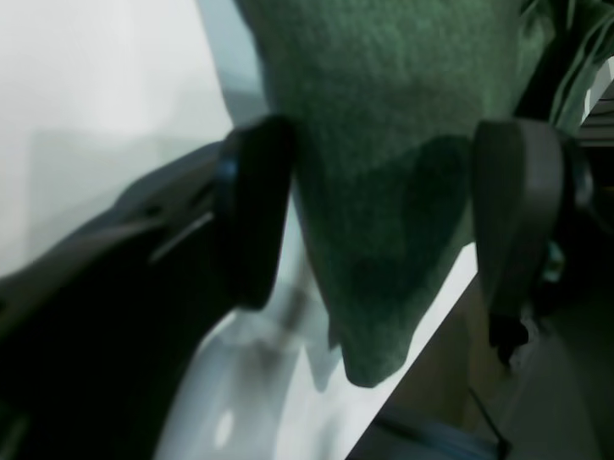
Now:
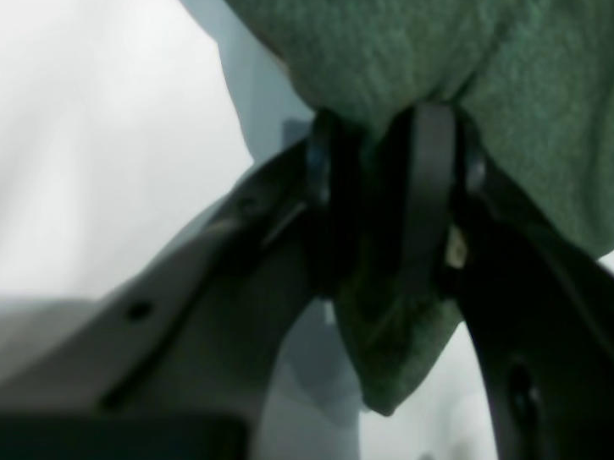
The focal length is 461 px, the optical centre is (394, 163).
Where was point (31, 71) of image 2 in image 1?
out of view
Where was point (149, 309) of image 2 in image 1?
on the gripper
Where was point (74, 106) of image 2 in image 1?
out of view
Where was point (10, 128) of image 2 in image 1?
out of view
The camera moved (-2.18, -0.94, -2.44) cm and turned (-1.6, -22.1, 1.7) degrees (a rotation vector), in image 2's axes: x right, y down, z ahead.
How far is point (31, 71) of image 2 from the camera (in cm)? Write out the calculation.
In image 1: out of view, so can't triangulate
Depth by eye ≈ 8.6 cm
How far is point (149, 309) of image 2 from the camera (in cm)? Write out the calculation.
In image 1: it moves with the camera, so can't triangulate
Depth by eye ≈ 6.2 cm
